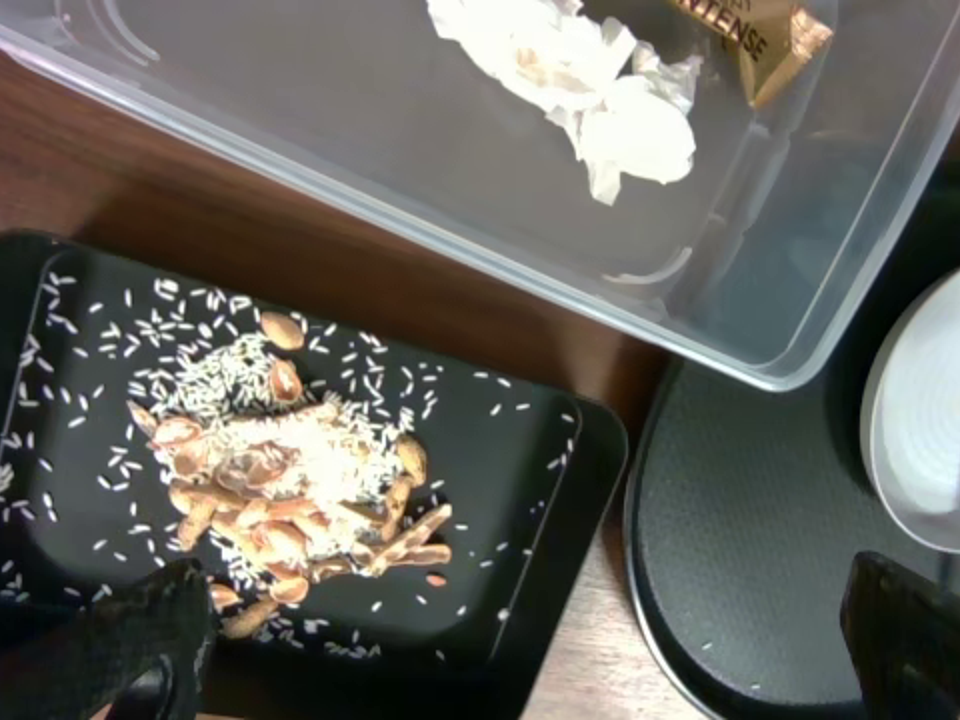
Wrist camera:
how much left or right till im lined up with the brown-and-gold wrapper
Right 105 mm
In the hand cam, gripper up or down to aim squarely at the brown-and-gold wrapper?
Up
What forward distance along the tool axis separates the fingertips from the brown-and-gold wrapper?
~244 mm
